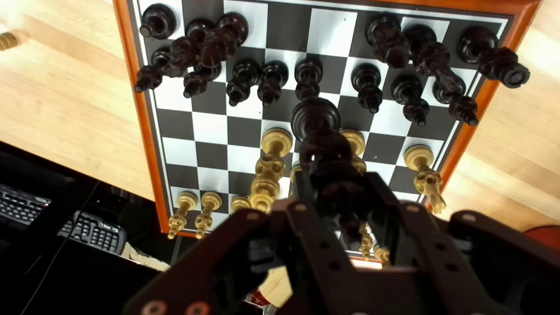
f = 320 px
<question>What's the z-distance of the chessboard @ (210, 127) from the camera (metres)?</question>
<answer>0.367 m.</answer>
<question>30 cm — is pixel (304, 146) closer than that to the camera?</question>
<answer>Yes.</answer>
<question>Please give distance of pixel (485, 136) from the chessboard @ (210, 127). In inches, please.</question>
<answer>It's about 12.1 in.</answer>
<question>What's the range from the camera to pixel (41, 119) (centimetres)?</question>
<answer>The depth is 41.3 cm.</answer>
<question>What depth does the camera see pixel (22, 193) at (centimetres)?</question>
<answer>Pixel (22, 193) sits about 85.3 cm away.</answer>
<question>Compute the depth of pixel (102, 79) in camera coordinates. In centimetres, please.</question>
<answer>36.7 cm or so.</answer>
